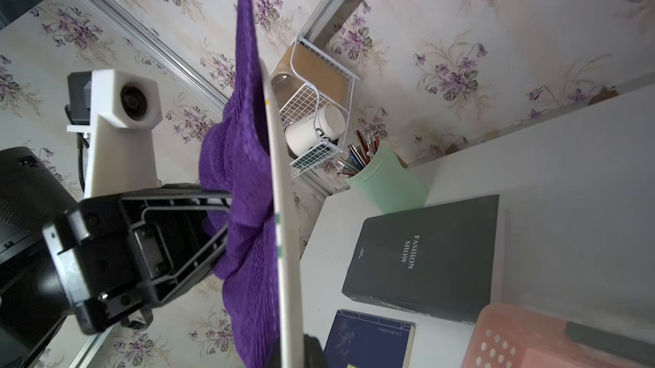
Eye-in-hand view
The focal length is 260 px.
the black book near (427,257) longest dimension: 10 inches.
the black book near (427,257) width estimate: 7 inches.
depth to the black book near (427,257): 17 inches.
